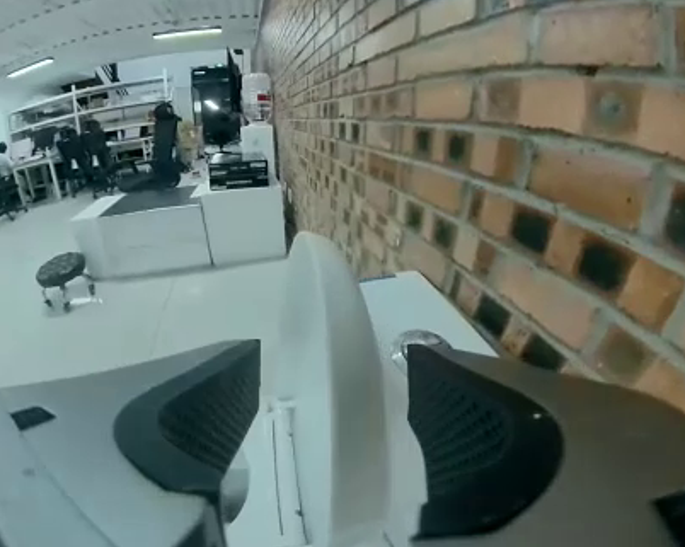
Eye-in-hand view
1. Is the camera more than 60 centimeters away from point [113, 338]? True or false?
true
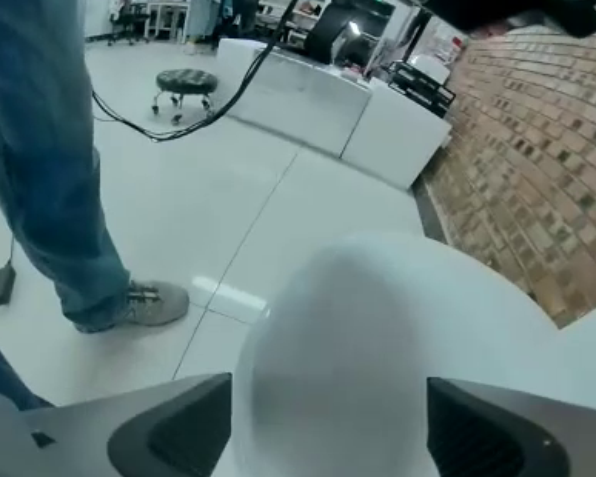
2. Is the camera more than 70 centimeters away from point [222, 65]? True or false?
true
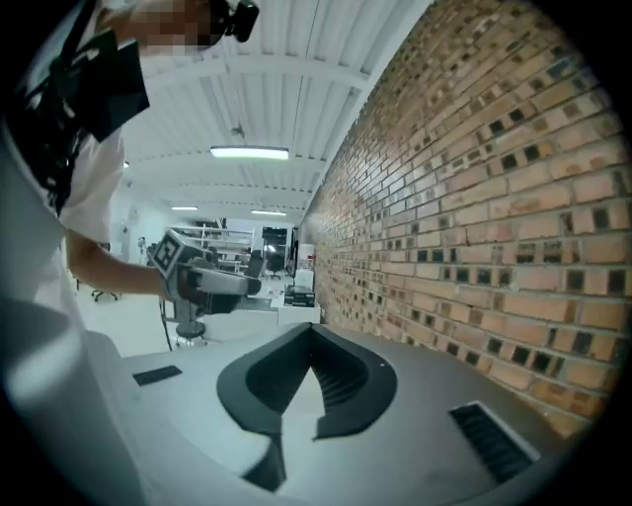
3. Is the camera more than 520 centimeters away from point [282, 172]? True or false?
false
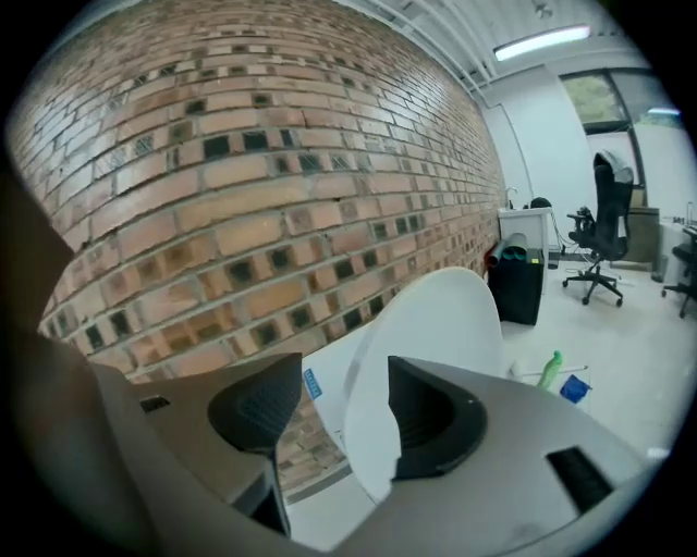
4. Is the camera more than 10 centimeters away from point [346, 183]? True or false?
true
